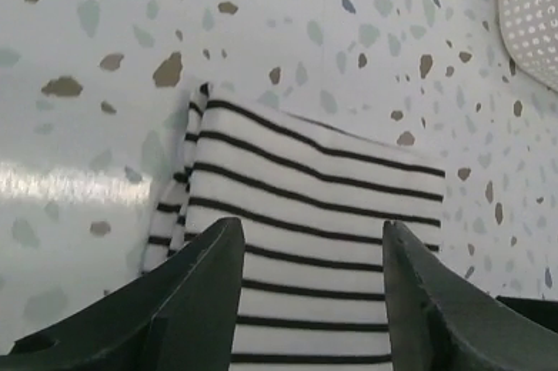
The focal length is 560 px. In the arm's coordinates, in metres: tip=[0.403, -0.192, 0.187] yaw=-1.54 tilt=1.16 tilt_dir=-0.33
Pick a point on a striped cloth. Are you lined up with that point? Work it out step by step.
Striped cloth: at (311, 189)
Spot straight below the gripper: (99, 239)
Gap right in the image: about 0.133 m
Gap up in the image: about 0.035 m
Image right, in the arm's axes = (cos(yaw), sin(yaw)) = (cos(-1.54), sin(-1.54)) = (0.031, -1.000)
Image up, in the arm's axes = (-sin(yaw), cos(yaw)) = (1.000, 0.031)
Move = gap right * image right + gap up * image up = 0.133 * (0.031, -1.000) + 0.035 * (1.000, 0.031) = (0.039, -0.132) m
Target = tip + move = (0.403, -0.192) + (0.039, -0.132) = (0.442, -0.324) m
Length of the move = sqrt(0.039^2 + (-0.132)^2) = 0.138 m
Lined up (within 0.02 m)? 0.138 >= 0.02, so no
